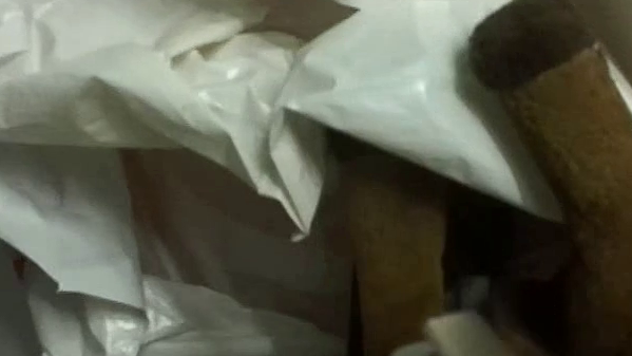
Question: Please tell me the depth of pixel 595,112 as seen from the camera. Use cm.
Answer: 13.9 cm

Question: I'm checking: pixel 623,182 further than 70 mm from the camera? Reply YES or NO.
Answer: YES

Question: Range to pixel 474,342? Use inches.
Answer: 5.0 in

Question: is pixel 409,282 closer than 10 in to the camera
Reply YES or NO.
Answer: YES

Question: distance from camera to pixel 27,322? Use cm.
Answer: 44.1 cm

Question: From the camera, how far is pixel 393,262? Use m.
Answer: 0.164 m

